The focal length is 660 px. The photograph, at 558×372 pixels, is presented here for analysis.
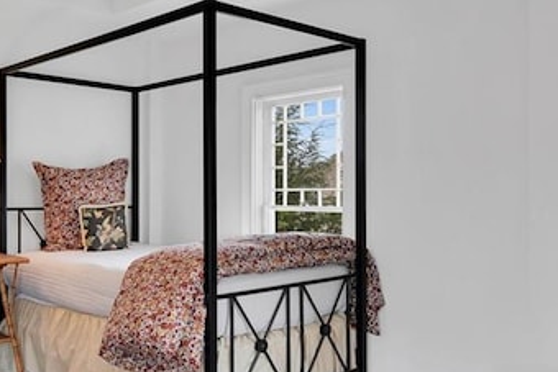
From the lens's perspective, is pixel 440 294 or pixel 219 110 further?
pixel 219 110

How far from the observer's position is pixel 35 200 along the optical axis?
4265mm

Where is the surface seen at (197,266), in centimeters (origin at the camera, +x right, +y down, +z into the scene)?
(-34, 33, 272)

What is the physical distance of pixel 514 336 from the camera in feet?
10.1

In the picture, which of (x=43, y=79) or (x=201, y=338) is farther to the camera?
(x=43, y=79)

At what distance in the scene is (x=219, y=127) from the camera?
4491mm

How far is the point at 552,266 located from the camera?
290cm

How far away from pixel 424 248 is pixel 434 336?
438 mm

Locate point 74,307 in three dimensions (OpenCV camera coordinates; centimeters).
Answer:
(-108, 64, 344)

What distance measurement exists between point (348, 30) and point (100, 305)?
2.00 m

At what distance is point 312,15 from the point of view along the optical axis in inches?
154

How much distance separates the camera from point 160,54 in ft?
16.2

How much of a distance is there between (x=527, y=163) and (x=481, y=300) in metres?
0.68

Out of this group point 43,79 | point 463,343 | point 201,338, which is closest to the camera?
point 201,338

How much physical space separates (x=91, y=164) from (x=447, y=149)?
2.49 metres

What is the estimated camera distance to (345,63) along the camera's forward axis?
12.4 feet

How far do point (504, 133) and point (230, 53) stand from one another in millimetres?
1966

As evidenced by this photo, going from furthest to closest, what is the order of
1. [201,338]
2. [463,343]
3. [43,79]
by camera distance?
[43,79] → [463,343] → [201,338]

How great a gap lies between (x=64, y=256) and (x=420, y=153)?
208cm

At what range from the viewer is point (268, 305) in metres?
3.02

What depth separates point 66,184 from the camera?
419cm

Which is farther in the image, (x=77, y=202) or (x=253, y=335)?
(x=77, y=202)

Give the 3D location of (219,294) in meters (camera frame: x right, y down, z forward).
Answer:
(-0.26, 0.46, 2.81)
